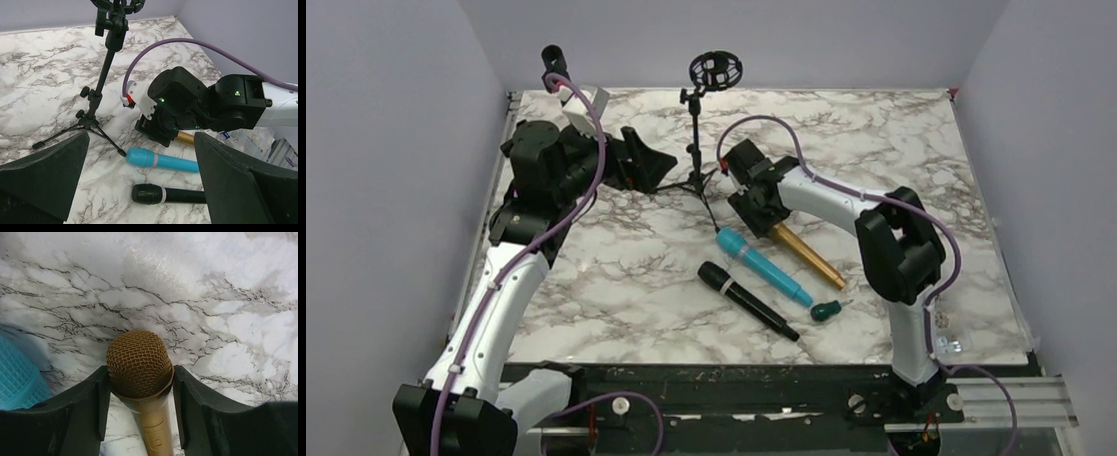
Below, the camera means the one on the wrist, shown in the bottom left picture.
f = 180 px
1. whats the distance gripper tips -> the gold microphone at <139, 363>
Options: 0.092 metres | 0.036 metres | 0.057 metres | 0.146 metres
0.036 metres
